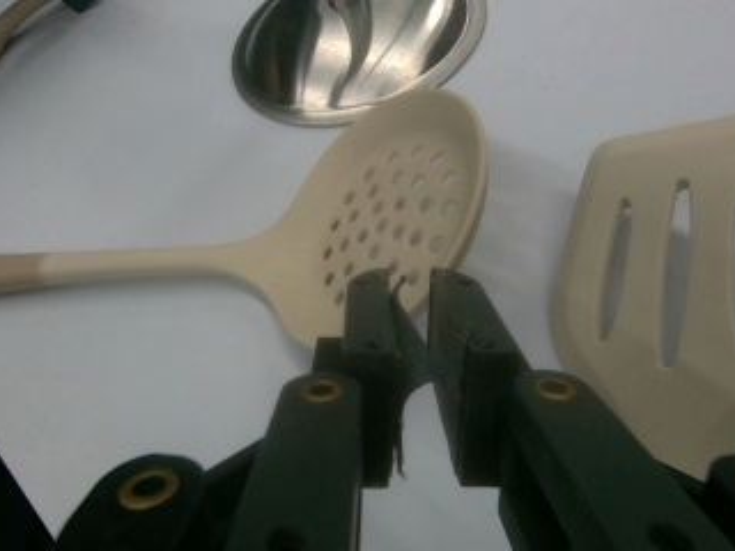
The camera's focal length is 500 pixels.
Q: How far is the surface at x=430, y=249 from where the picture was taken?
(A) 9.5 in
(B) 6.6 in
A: B
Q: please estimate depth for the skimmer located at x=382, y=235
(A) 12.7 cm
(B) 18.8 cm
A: B
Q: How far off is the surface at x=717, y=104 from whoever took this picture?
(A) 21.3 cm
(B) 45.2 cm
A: A
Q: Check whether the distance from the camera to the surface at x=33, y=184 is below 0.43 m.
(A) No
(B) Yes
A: B
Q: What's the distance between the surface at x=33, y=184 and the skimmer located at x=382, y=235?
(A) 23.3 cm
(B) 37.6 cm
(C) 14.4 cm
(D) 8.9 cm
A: A
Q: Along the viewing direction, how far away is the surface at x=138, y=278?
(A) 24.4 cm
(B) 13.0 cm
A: A
